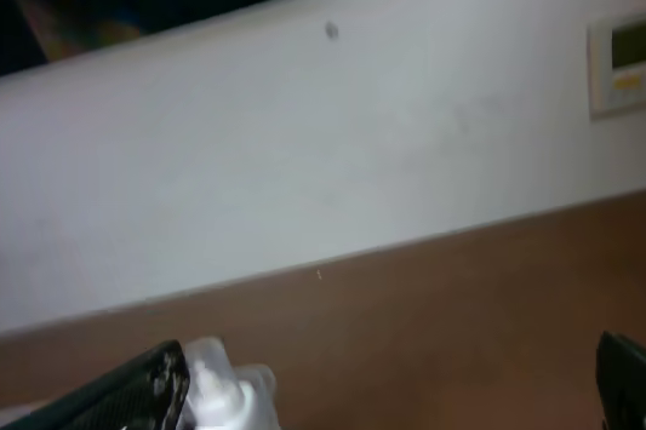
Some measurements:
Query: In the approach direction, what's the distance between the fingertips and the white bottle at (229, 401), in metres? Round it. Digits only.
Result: 0.10
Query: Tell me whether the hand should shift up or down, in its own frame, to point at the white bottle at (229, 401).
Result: down
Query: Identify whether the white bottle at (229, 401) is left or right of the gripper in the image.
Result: left
